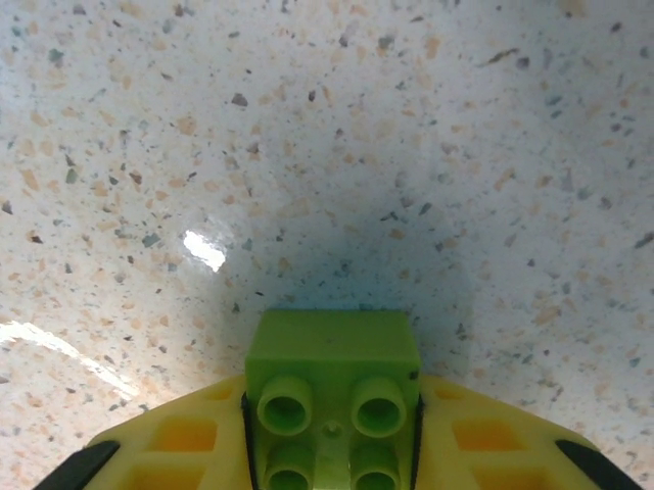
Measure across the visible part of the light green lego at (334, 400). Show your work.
Real size ≈ 3.1 cm
Edges: (248, 400), (418, 400)
Apparent size = 418 − 248 = 170 px
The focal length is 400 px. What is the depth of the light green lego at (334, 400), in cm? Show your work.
Distance from the camera = focal length × real size ÷ apparent size = 400 × 3.1 ÷ 170 = 7.3 cm
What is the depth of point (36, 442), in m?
0.103
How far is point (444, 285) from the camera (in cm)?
8.6
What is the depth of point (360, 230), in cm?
8.2
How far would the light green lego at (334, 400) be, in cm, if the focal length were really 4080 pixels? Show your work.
Distance from the camera = focal length × real size ÷ apparent size = 4080 × 3.1 ÷ 170 = 74.4 cm
